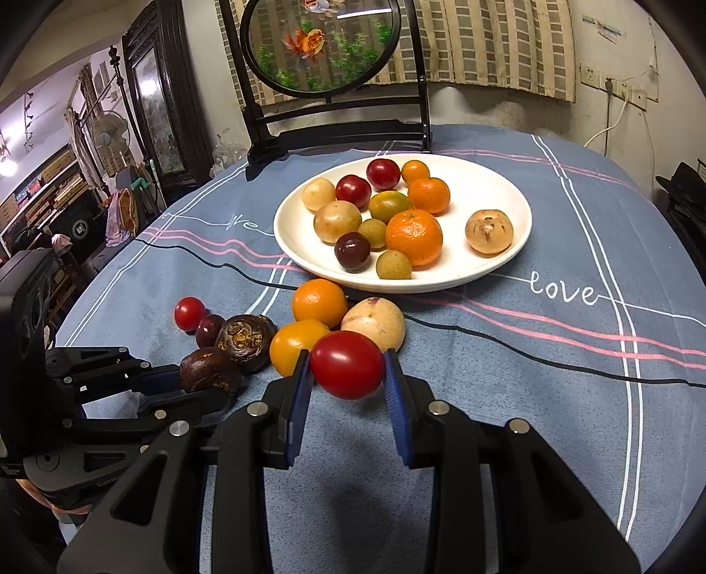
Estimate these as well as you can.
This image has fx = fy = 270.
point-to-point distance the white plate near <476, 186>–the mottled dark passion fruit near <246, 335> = 0.285 m.
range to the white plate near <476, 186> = 0.276 m.
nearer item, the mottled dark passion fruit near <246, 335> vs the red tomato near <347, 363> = The red tomato.
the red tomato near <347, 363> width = 0.031 m.
